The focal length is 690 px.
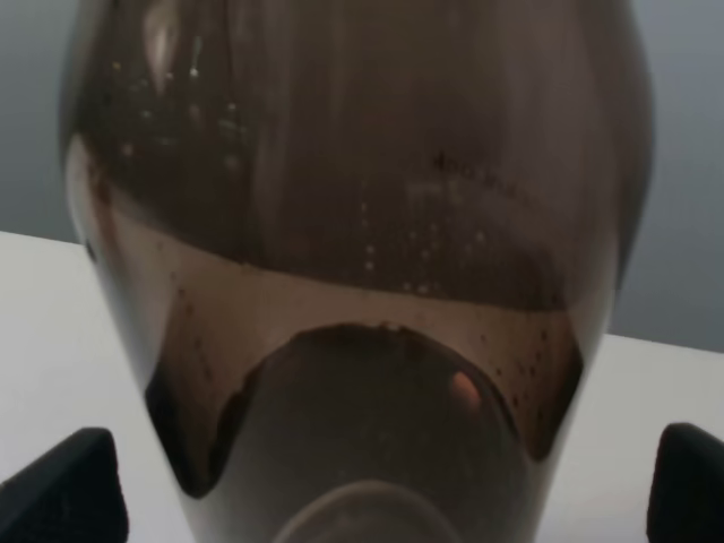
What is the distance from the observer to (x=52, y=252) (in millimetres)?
311

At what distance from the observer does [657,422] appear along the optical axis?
254mm

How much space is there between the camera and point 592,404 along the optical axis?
0.853 feet
